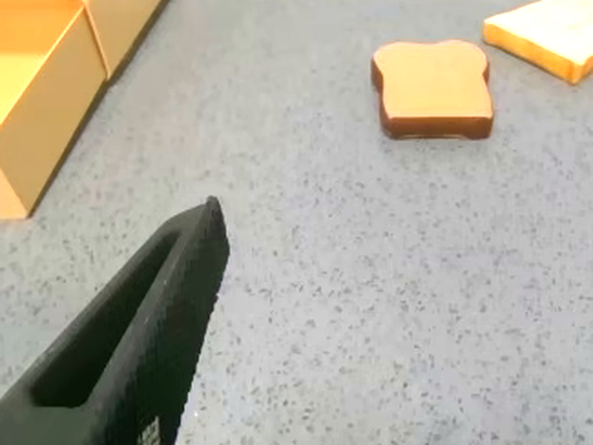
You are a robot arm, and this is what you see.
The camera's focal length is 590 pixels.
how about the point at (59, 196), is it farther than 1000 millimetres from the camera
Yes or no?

No.

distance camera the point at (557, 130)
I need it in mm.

431 millimetres.

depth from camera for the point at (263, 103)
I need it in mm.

493 millimetres.

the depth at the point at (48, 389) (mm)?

84 millimetres.

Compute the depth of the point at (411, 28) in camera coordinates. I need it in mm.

577 millimetres.

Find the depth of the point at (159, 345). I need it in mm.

92 millimetres.

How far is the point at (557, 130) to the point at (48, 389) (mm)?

427 millimetres.

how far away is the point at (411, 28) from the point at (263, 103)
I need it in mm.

187 millimetres.

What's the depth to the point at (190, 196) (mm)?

413 millimetres.

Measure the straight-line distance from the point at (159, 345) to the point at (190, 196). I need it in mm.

326 millimetres.

